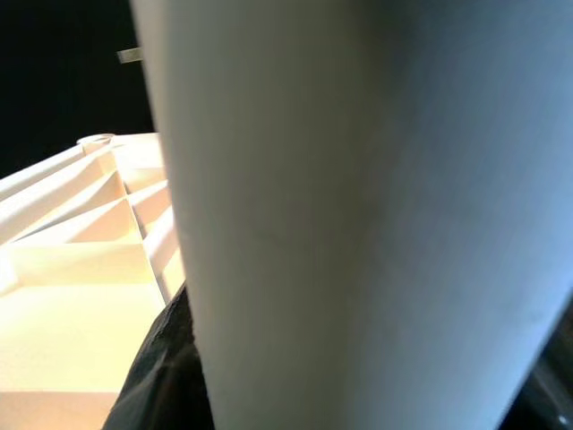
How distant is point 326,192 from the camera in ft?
0.151

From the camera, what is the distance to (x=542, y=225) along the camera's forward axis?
0.050 meters

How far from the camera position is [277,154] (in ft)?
0.143

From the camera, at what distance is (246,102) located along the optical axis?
4.2 cm

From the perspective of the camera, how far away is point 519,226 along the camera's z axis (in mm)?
49

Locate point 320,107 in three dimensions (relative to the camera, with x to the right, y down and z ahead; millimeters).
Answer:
(4, -12, 41)

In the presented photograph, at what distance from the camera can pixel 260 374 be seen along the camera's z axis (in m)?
0.063

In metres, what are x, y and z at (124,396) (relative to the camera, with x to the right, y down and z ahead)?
(-0.027, 0.032, 0.061)

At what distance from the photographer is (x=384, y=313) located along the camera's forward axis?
0.053m

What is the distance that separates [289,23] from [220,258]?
1.39 inches

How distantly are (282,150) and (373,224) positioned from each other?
0.016m

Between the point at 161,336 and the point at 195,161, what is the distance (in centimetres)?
3.8

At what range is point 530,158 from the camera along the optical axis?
0.149 feet

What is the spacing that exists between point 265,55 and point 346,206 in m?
0.021

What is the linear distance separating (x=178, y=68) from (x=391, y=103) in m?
0.028

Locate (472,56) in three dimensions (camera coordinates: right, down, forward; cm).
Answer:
(2.1, -1.7, 4.1)

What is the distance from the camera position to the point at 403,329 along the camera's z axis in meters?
0.054
